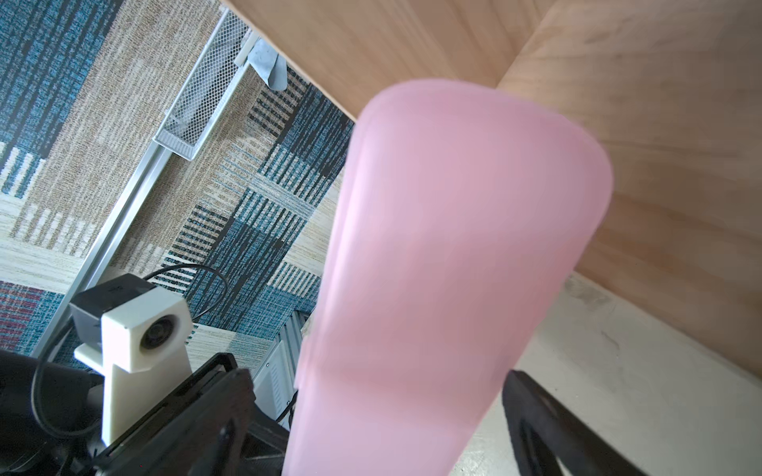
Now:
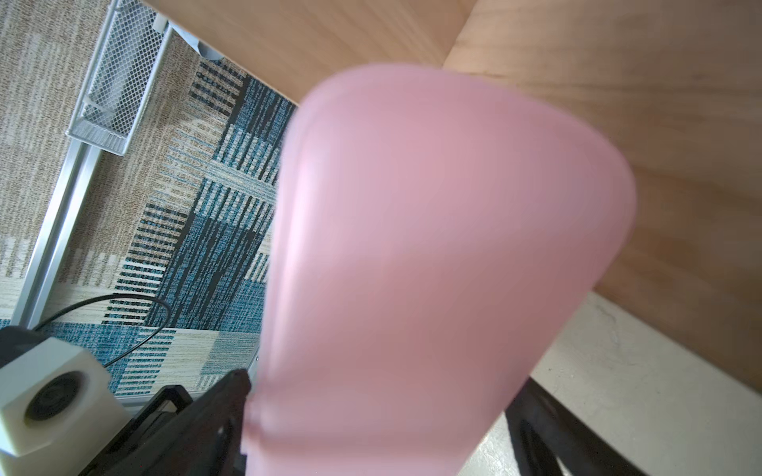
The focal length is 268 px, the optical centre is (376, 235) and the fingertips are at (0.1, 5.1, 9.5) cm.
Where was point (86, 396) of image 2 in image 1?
[174, 340]
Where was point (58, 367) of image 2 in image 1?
[166, 308]
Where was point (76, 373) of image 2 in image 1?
[174, 318]
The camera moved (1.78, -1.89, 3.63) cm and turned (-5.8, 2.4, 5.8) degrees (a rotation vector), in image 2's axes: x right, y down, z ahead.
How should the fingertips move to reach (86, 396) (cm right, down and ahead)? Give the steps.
Same point in image 1: (174, 340)
Lens distortion: small
Without the rotation = (174, 340) rotated by (5.8, -2.4, -5.8) degrees = (174, 333)
Disparity in x = 174 - 86 = 88 px
Pixels from centre = 174 - 376 = -202 px
Depth = (focal length · move right - pixels from centre · move ahead) / disparity = (268 · 1.78 - (-202) · 3.63) / 88 = (477.04 - (-733.26)) / 88 = 1210.3 / 88 = 13.8 cm
Right of the camera ≈ -15.0 cm
Down from the camera ≈ 7.7 cm
From the fingertips = (right, down, depth) - fingertips = (-15.0, 7.7, 13.8) - (0.1, 5.1, 9.5) = (-15.1, 2.6, 4.3) cm
Would the fingertips close on that exact spot? no
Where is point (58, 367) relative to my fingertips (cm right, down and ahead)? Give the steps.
Same point in image 1: (166, 308)
Lens distortion: small
Without the rotation = (166, 308) rotated by (5.8, -2.4, -5.8) degrees = (160, 303)
Disparity in x = 160 - 58 = 102 px
Pixels from centre = 160 - 376 = -216 px
Depth = (focal length · move right - pixels from centre · move ahead) / disparity = (268 · 1.78 - (-216) · 3.63) / 102 = (477.04 - (-784.08)) / 102 = 1261.12 / 102 = 12.4 cm
Right of the camera ≈ -14.8 cm
Down from the camera ≈ 5.7 cm
From the fingertips = (right, down, depth) - fingertips = (-14.8, 5.7, 12.4) - (0.1, 5.1, 9.5) = (-14.9, 0.6, 2.9) cm
Would the fingertips close on that exact spot? no
